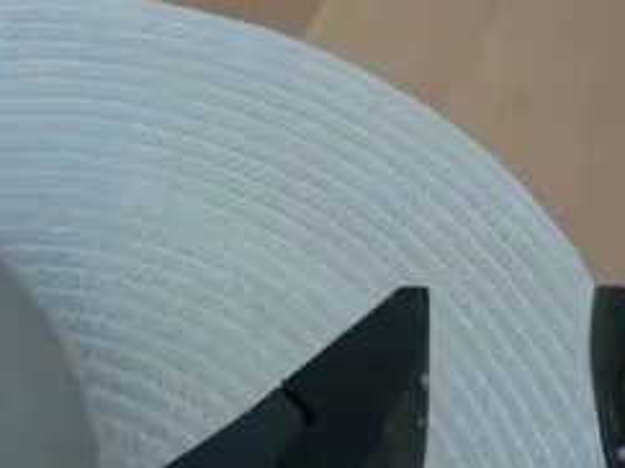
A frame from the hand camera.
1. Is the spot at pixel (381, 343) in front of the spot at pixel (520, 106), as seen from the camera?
Yes.
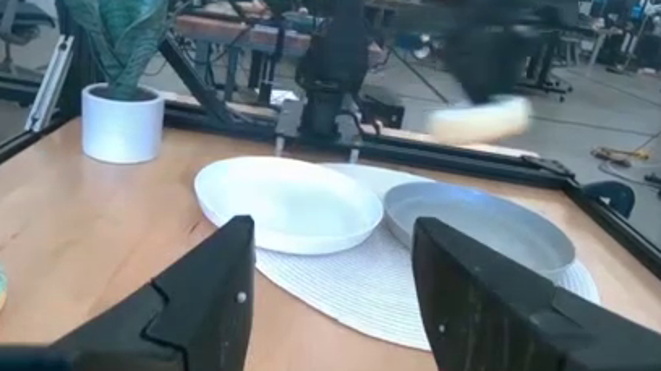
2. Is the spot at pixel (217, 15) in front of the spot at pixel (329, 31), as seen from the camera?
No.
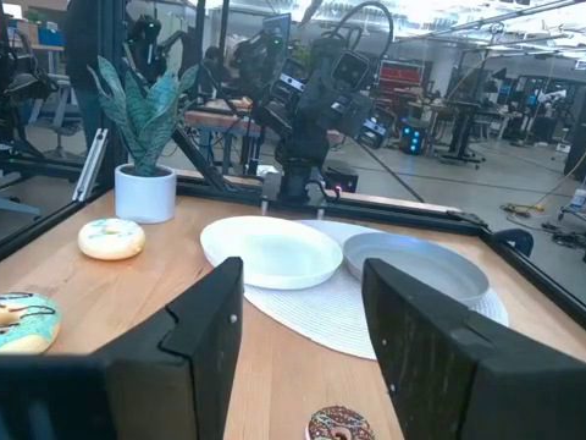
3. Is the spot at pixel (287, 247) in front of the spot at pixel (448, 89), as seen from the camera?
Yes.
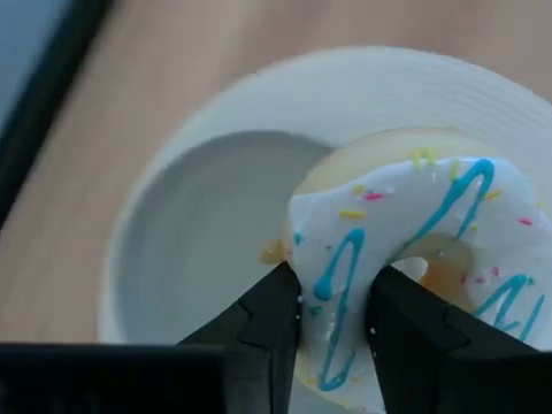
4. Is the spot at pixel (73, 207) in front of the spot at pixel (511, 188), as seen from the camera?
No.
